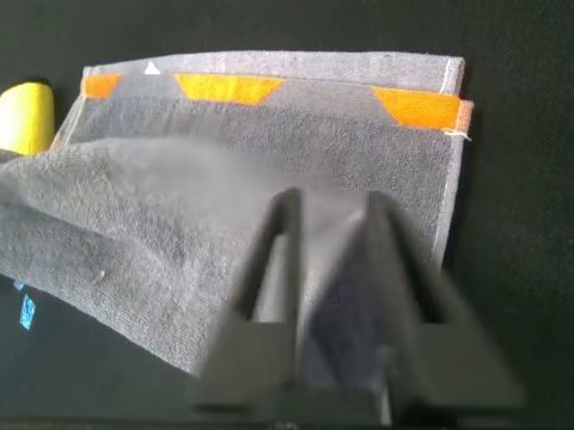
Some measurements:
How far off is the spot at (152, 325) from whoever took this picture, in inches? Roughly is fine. 10 in.
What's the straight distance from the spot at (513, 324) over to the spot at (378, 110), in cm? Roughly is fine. 12 cm.
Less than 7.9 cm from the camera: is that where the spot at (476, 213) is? No.
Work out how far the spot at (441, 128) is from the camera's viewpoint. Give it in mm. 192 mm.
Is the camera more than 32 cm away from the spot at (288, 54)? No.
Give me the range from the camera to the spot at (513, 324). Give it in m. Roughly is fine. 0.17 m.
